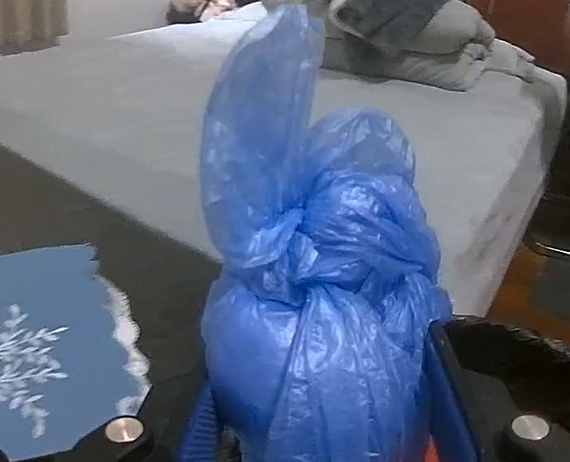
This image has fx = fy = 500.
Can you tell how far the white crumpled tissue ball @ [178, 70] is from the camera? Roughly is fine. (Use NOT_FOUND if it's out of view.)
NOT_FOUND
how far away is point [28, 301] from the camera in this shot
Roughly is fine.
0.41 m.
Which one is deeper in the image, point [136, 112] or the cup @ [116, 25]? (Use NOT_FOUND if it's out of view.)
NOT_FOUND
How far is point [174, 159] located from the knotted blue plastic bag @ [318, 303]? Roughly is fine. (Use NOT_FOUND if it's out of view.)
0.75 m.
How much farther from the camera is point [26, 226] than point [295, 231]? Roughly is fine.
0.82 m.
